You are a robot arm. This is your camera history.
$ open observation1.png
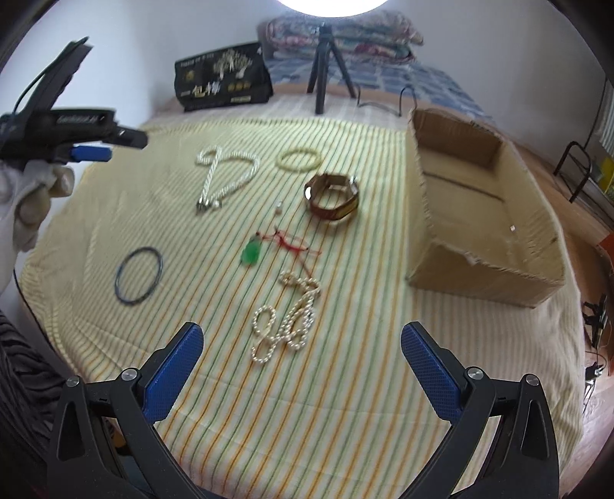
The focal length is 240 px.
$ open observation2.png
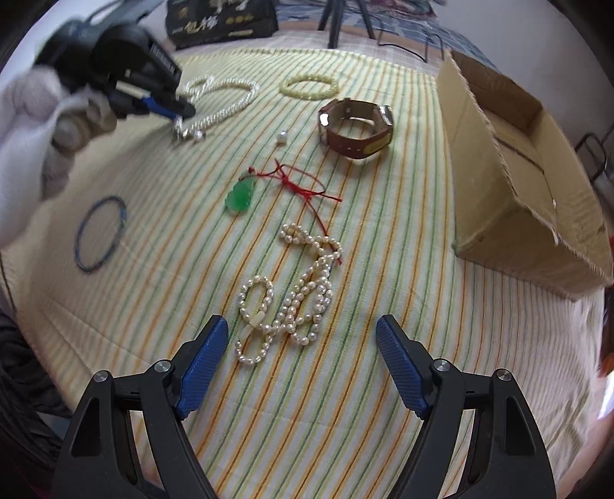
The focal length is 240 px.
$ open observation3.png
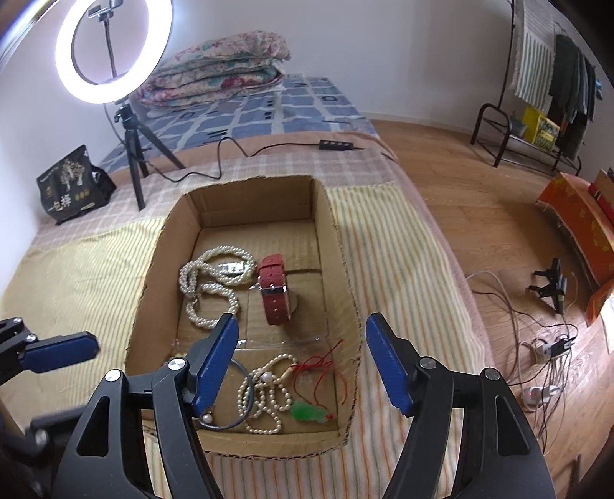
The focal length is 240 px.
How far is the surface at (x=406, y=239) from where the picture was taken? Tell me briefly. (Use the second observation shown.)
The camera is 5.2 inches from the surface at (x=406, y=239).
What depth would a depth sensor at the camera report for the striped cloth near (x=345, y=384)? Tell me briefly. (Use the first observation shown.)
Around 5.9 inches.
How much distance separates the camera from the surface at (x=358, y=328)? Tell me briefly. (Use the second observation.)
Its depth is about 4.6 inches.
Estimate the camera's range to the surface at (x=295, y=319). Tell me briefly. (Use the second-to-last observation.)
About 4.7 inches.
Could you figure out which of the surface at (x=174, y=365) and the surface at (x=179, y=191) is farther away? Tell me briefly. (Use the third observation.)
The surface at (x=179, y=191) is the farther one.
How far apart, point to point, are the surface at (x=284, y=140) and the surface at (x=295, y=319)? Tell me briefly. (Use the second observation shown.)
Approximately 5.0 inches.
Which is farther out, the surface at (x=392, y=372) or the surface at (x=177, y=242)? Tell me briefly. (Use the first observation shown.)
Farther: the surface at (x=177, y=242)
